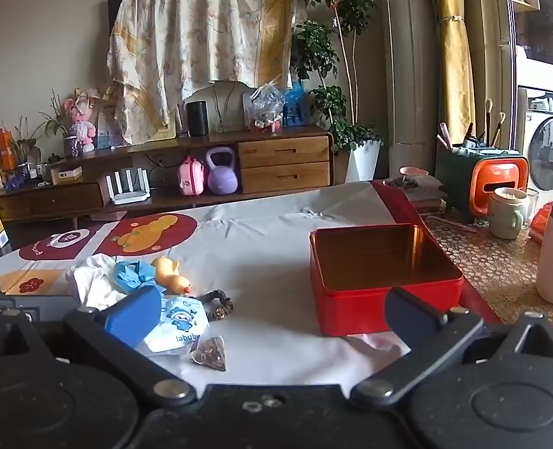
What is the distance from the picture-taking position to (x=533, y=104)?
145.4 cm

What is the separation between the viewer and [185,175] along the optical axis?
1815mm

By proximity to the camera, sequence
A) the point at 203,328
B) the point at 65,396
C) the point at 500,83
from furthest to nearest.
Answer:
the point at 500,83 > the point at 203,328 > the point at 65,396

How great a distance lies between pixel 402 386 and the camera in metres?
0.062

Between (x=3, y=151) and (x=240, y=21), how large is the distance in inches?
72.37

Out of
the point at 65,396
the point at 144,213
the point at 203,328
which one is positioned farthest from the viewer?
the point at 144,213

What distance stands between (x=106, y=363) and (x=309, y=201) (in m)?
0.746

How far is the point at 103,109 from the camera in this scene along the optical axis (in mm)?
1872

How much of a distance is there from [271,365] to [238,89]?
190.2cm

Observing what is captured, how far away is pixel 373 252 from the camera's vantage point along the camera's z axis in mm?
538

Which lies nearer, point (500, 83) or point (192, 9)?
point (500, 83)

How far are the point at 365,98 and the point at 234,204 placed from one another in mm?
1407

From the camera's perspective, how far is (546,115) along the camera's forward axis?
1493 millimetres

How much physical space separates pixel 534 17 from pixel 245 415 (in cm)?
280.7

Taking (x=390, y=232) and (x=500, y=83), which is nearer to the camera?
(x=390, y=232)

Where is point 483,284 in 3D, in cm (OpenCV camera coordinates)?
(30.8, 9.2, 44.4)

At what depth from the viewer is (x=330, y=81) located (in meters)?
1.859

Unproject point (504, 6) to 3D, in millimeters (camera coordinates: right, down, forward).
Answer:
(1151, -1075, 1184)

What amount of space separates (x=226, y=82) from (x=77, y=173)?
41.73 inches

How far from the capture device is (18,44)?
5.348ft

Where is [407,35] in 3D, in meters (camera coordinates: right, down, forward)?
(0.701, -0.996, 1.543)

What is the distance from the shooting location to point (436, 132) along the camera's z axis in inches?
67.02

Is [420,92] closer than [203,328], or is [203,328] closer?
[203,328]
